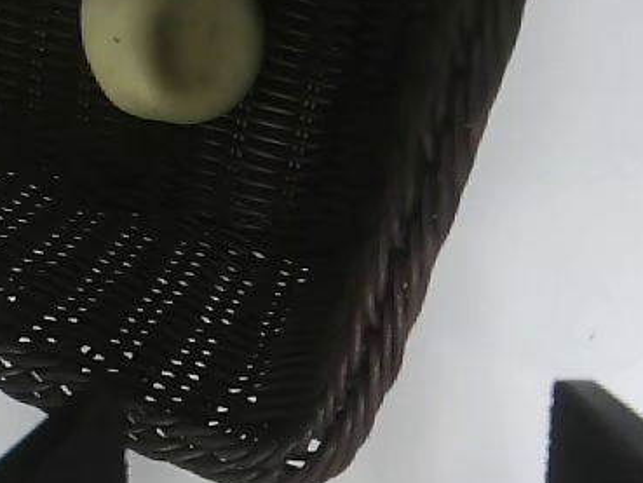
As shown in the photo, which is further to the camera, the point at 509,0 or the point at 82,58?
the point at 82,58

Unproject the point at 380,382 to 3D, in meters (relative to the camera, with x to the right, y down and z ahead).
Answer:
(0.015, 0.035, 0.220)

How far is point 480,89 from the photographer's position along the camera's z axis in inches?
7.88

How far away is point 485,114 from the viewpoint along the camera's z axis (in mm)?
204

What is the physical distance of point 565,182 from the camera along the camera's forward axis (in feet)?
1.018

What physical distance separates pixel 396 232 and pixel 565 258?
124 mm

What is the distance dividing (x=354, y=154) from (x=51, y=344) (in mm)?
122

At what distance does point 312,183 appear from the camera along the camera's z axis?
322 mm

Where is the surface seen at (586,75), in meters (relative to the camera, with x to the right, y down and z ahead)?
(0.090, -0.056, 0.302)

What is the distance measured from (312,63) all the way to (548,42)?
8.1cm

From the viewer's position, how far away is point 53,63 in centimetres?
33.6

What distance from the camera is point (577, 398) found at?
0.111 m

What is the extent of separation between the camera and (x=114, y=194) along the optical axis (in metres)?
0.340

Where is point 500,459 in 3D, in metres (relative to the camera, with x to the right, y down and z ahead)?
(0.066, 0.080, 0.332)

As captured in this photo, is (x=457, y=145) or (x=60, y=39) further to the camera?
(x=60, y=39)

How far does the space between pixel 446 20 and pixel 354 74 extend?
0.111m

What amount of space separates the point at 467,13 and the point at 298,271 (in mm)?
147

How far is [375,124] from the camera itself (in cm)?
31.4

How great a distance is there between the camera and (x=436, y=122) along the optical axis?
8.03 inches

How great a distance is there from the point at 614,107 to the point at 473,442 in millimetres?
131
